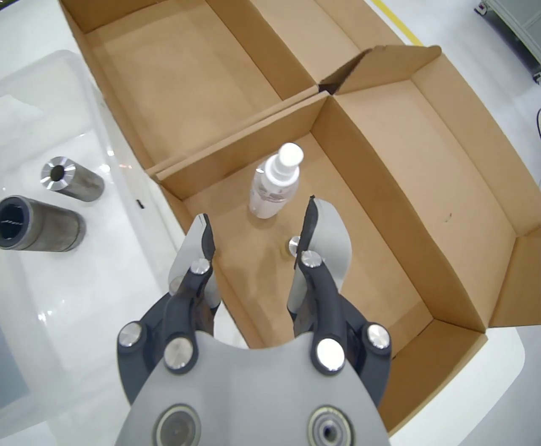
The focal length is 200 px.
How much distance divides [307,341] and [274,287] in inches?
7.41

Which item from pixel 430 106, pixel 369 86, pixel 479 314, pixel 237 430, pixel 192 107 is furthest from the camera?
pixel 430 106

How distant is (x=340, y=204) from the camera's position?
10.68 inches

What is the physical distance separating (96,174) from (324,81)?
292 millimetres

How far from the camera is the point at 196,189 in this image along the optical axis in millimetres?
247

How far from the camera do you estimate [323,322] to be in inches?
2.59

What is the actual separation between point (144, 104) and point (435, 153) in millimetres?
400

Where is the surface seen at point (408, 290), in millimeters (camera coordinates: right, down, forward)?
(188, 102, 258)

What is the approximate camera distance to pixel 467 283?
200mm

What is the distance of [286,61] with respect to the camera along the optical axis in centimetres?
24.5

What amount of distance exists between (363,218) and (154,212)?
10.53 inches

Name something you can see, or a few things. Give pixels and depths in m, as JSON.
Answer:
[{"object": "small white spray bottle", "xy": [275, 186], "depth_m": 0.151}]

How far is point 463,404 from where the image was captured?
9.35 inches

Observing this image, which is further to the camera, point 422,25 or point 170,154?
point 422,25

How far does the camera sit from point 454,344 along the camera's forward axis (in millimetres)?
204

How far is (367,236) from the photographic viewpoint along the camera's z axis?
0.27 meters

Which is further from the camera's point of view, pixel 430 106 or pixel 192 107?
pixel 430 106

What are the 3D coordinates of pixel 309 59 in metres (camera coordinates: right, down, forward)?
(0.052, -0.188, 0.240)
